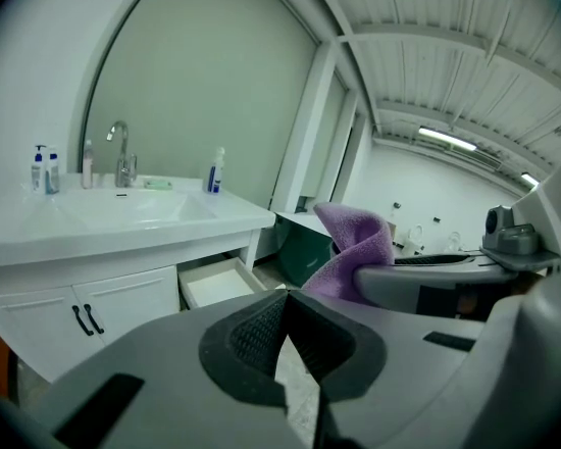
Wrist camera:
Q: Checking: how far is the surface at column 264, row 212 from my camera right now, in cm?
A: approximately 62.1 cm
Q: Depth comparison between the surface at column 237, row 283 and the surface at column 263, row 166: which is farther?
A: the surface at column 263, row 166
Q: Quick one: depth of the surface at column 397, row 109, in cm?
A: approximately 197.4 cm
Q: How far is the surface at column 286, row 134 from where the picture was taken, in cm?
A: approximately 140.1 cm
